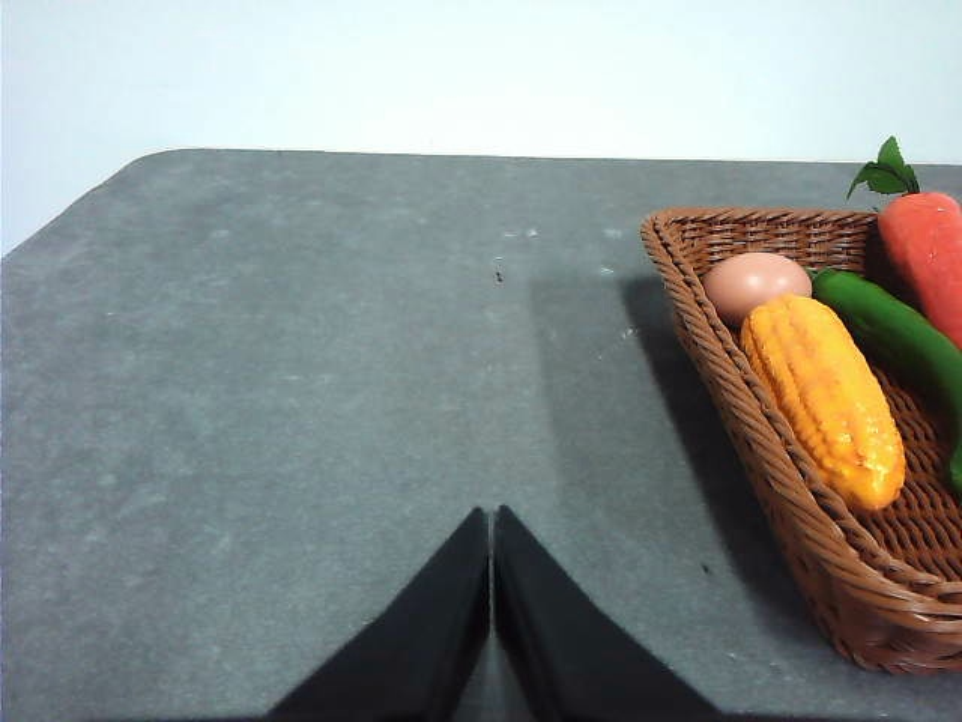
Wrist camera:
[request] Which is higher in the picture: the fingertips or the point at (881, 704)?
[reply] The fingertips.
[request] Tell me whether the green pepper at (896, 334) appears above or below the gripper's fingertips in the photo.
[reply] Above.
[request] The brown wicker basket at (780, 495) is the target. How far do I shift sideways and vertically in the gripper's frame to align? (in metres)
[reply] Right by 0.091 metres, down by 0.046 metres.
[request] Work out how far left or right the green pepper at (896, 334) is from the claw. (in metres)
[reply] Right by 0.207 metres.
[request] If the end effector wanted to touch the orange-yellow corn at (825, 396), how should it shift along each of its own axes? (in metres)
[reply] Right by 0.131 metres, down by 0.037 metres, forward by 0.145 metres.
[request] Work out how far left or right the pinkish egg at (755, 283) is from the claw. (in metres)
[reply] Right by 0.146 metres.
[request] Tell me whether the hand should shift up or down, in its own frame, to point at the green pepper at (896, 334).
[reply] Down.
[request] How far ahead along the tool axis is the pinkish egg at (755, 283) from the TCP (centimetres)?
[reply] 26.9 centimetres.
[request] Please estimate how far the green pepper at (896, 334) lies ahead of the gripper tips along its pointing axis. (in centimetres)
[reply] 23.1 centimetres.
